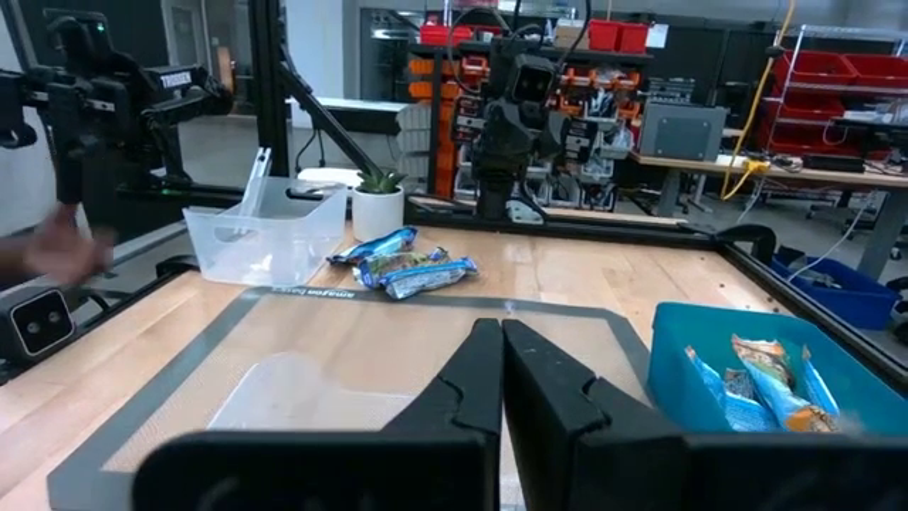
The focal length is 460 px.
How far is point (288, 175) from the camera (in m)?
0.783
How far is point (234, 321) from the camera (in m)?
0.456
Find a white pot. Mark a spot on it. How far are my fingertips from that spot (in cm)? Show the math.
Where the fingertips would meet: at (502, 335), depth ≈ 10.9 cm
White pot: at (376, 207), depth ≈ 65.6 cm
Forward = object depth - fingertip depth = 65.6 - 10.9 = 54.7 cm
Right of the fingertips ≈ -12.6 cm
Down from the fingertips ≈ -8.9 cm
Distance = √(forward² + right² + down²) = √(54.7² + (-12.6)² + (-8.9)²) = 56.8 cm
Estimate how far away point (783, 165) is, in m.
2.272
